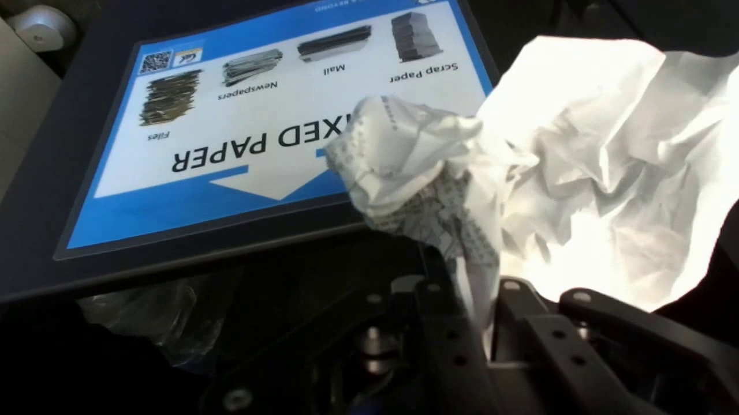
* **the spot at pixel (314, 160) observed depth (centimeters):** 27
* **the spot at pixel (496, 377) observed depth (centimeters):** 9
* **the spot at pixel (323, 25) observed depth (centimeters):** 36
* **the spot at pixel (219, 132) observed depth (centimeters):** 30
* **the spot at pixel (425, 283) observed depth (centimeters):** 13
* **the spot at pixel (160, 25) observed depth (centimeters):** 42
